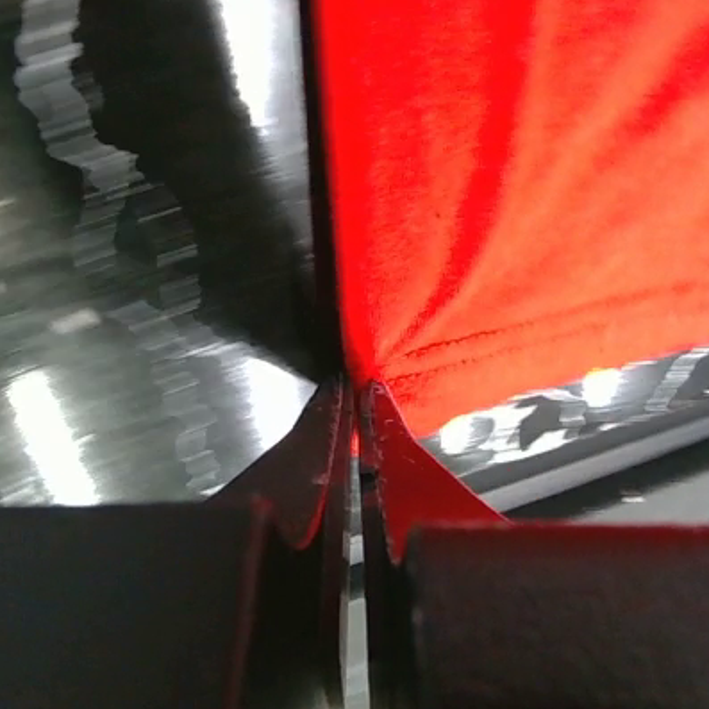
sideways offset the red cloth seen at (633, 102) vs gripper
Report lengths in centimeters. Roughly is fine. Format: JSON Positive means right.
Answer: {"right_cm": 5}
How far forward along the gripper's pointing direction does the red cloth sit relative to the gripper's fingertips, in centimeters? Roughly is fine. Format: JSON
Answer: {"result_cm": 4}
